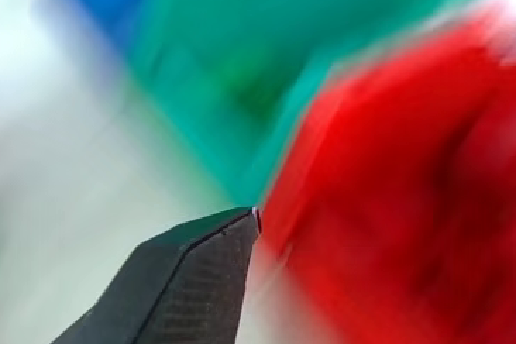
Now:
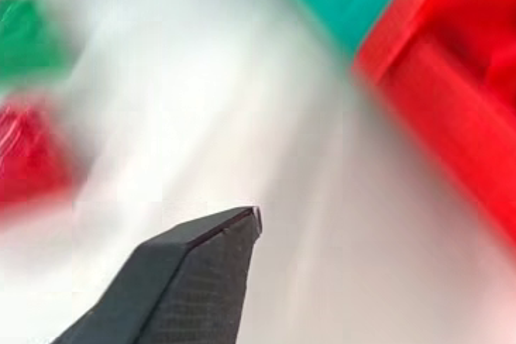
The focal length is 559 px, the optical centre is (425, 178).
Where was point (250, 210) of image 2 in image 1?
on the gripper
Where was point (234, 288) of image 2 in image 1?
on the gripper
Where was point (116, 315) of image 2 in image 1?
on the gripper
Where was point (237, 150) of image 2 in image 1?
hidden
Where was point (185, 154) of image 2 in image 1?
out of view
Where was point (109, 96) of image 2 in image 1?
[21, 295]
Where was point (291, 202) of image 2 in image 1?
out of view
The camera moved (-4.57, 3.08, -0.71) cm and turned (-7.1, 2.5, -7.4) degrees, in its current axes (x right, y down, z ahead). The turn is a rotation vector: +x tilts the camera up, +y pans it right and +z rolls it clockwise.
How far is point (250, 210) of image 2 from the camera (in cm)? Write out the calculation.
Same point in image 1: it moves with the camera, so can't triangulate
Depth by eye ≈ 10.1 cm
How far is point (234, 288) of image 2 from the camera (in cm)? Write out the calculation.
Same point in image 1: it moves with the camera, so can't triangulate
Depth by eye ≈ 9.1 cm
